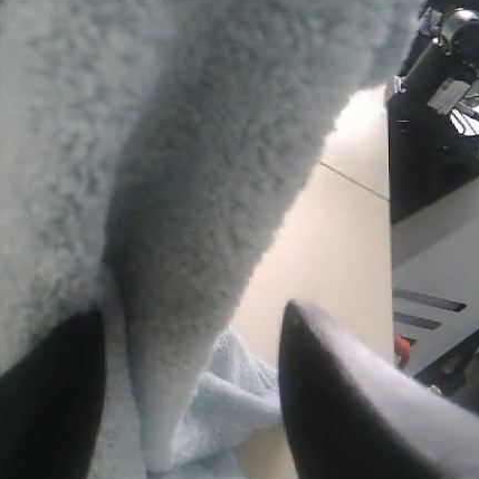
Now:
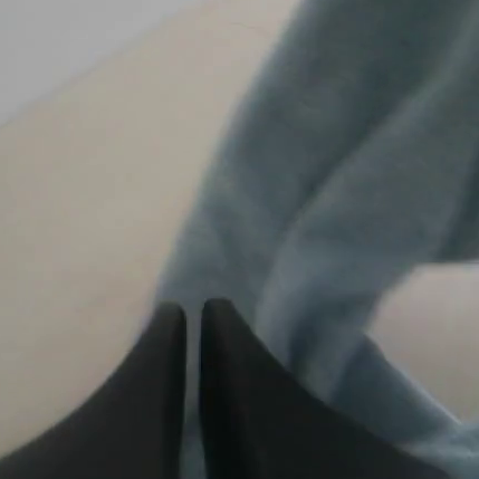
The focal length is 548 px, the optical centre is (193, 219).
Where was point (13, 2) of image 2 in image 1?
out of view
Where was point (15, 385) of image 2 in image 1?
out of view
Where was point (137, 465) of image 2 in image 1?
on the gripper
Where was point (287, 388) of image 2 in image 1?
on the gripper
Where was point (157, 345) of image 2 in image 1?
on the gripper
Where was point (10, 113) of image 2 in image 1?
out of view
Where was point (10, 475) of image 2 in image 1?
on the gripper
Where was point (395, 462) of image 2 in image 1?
on the gripper
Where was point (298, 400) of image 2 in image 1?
on the gripper
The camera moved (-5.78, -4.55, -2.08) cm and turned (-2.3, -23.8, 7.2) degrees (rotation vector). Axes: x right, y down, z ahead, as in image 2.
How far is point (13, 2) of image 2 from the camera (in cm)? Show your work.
Same point in image 1: out of view, so can't triangulate
Depth by eye ≈ 52.2 cm
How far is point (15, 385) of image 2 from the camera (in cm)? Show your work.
Same point in image 1: out of view, so can't triangulate
Depth by eye ≈ 35.7 cm
